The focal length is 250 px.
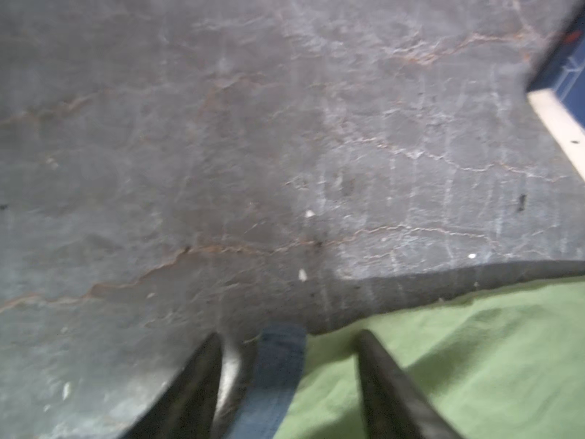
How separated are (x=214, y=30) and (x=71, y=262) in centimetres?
9.2

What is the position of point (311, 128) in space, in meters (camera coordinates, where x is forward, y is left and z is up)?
(0.099, -0.008, 0.035)

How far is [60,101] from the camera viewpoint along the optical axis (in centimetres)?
8.0

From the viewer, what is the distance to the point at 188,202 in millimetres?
92

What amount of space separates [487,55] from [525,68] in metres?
0.024

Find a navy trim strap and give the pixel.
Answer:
[279,365]

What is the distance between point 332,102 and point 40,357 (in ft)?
0.454

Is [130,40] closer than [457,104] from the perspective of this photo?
Yes

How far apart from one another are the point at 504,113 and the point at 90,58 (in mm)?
176

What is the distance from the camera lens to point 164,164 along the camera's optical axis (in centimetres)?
8.9

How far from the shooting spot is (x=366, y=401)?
0.083 m

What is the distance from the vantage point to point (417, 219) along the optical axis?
114 mm

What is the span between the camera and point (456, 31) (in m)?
0.109

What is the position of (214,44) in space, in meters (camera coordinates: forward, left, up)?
(0.089, 0.029, 0.061)

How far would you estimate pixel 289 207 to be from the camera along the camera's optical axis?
0.100 m

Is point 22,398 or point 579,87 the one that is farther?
point 579,87

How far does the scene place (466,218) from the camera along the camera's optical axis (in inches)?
4.71
